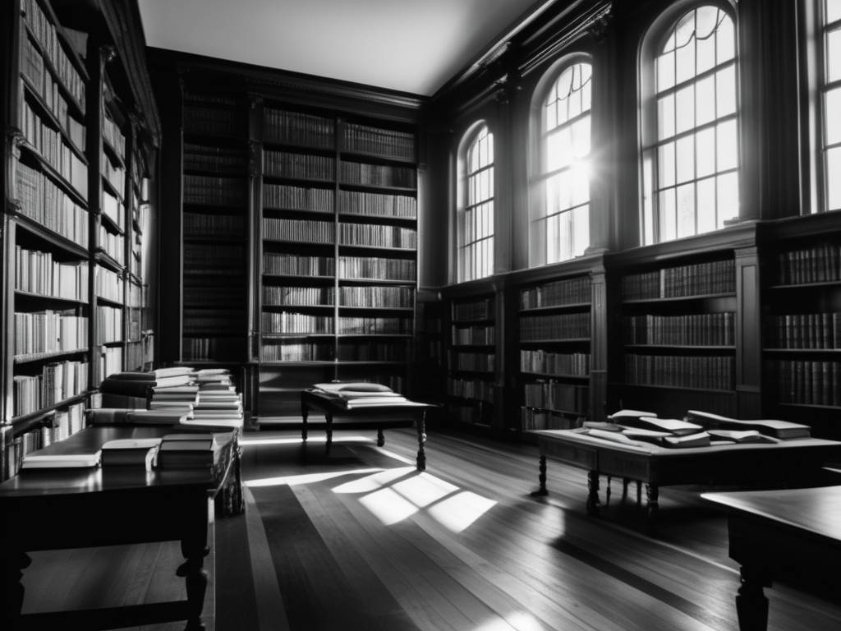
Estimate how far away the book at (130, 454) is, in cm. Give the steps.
Edges: (100, 454), (157, 454)
Physical span ≈ 15.3 cm
Span in the image = 157 - 100 = 57 px
Focal length ≈ 630 px
Distance = focal length × physical span / span in the image = 630 × 15.3 / 57 = 169.1 cm
